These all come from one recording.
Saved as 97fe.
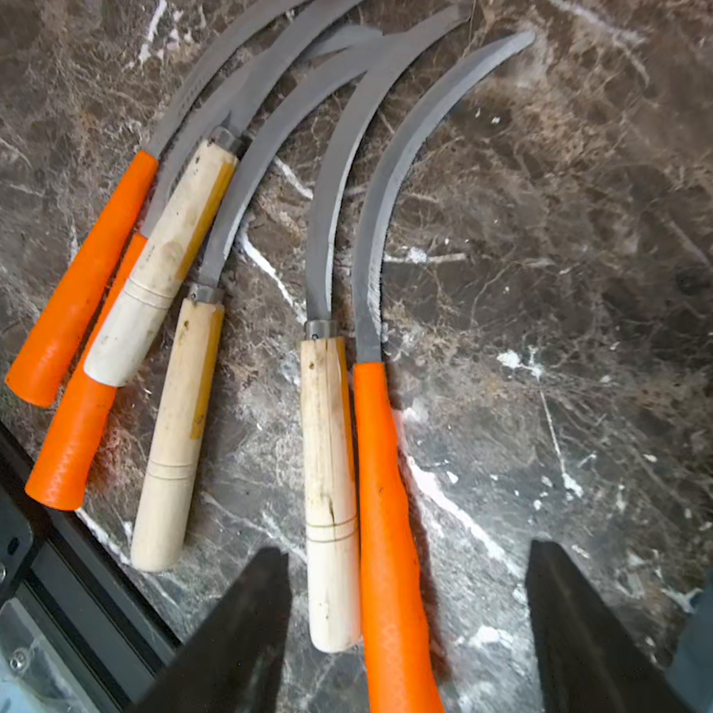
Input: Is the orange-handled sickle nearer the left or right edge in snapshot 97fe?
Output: left
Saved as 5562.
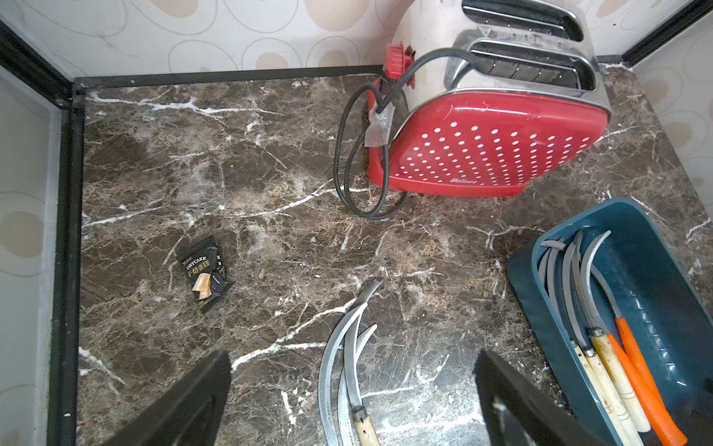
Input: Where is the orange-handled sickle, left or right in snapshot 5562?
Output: right
